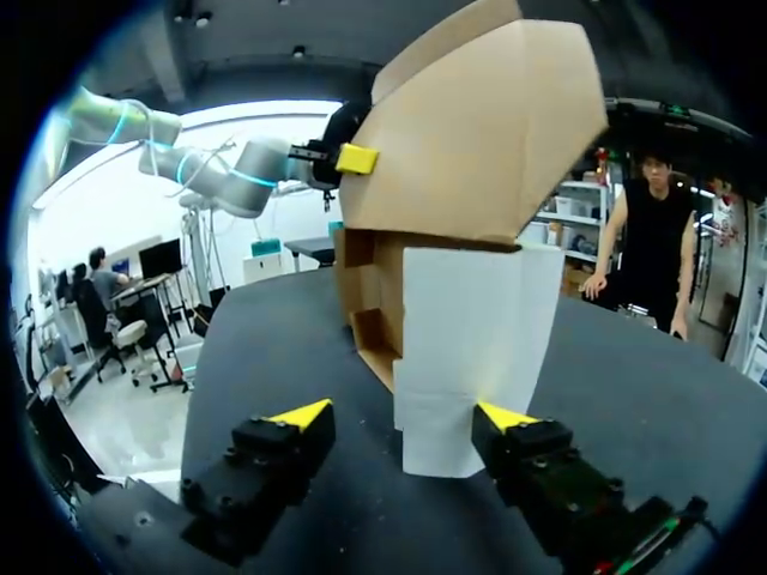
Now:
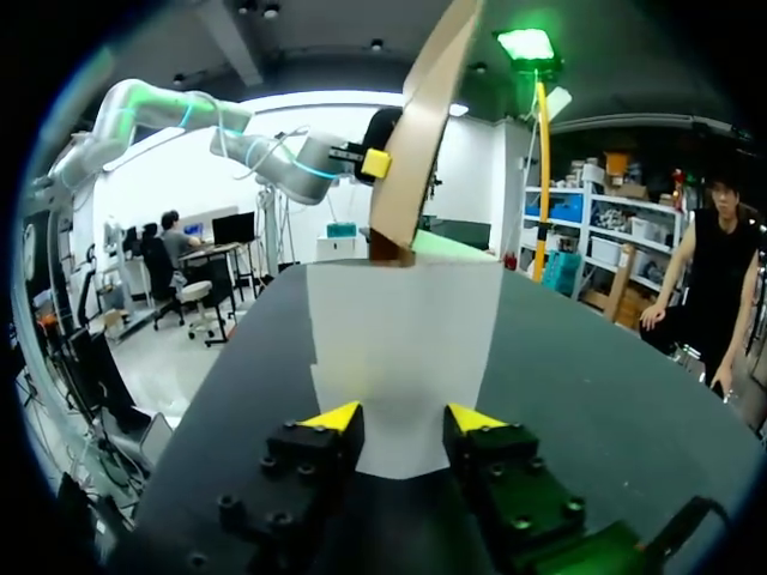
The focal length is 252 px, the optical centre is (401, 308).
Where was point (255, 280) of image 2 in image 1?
[188, 312]
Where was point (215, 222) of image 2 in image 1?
[141, 254]
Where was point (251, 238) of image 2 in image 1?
[178, 268]
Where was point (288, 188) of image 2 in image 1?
[226, 202]
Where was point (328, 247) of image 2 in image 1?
[255, 266]
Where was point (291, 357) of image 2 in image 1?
[278, 395]
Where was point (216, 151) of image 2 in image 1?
[145, 169]
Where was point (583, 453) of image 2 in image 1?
[601, 412]
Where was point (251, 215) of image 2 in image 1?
[175, 242]
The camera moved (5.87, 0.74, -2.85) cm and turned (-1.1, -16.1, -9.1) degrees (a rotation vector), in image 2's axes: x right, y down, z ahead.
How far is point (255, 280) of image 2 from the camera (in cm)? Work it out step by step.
Match in image 1: (188, 312)
Lens distortion: too large to triangulate
Depth: about 216.7 cm
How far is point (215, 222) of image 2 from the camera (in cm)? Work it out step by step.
Match in image 1: (141, 254)
Lens distortion: too large to triangulate
Depth: about 140.2 cm
